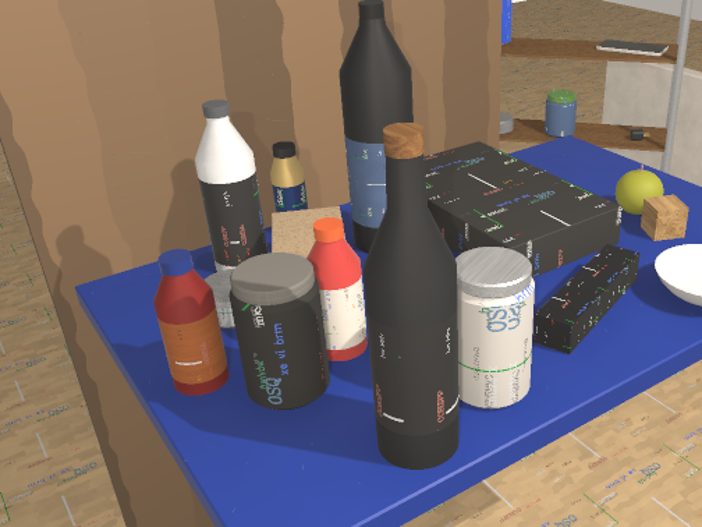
Camera distance of the bottle at <287, 179>? Roughly is fine.
42 in
What distance is there between the surface at <407, 456> and the bottle at <287, 179>? Roughly is fine.
19 in
Could you estimate how far the surface at <492, 99> is from the camera? Roughly is fine.
60 in
